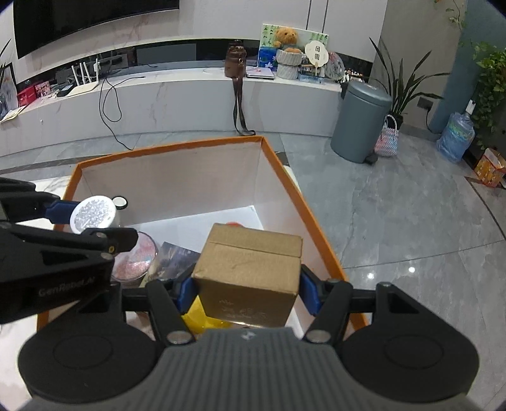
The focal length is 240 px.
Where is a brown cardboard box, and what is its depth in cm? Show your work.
Pixel: (250, 272)
Endpoints: (195, 267), (299, 285)
Span in pixels = √((299 - 195)² + (285 - 267)²) = 106 px
Actual span ≈ 5.2 cm
Depth = focal length · actual span / span in pixels = 240 · 5.2 / 106 = 11.8 cm
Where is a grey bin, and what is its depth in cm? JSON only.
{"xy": [360, 120], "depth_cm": 100.8}
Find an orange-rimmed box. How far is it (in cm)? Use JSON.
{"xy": [177, 147], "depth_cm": 23.3}
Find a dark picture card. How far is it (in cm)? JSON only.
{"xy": [175, 258], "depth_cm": 25.0}
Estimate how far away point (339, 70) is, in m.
1.17
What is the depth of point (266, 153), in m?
0.26
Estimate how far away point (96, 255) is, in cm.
10.5
